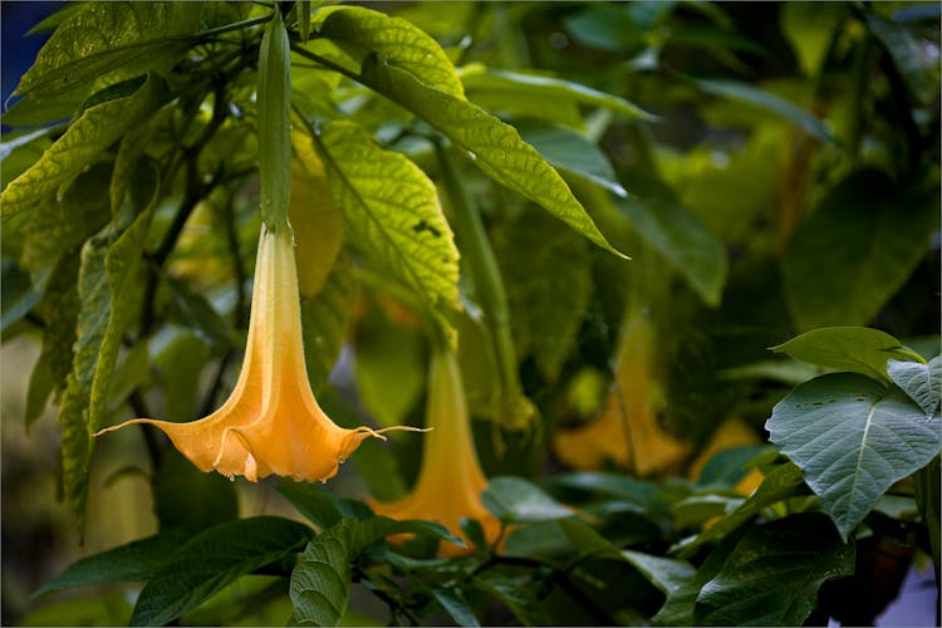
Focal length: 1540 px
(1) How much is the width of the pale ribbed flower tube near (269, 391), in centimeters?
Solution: 17.0 centimeters.
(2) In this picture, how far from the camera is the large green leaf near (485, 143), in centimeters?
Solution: 88.2 centimeters.
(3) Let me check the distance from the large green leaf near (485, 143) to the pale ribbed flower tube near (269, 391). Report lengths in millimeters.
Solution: 187 millimeters.
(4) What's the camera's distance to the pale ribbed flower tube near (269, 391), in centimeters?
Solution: 84.4 centimeters.
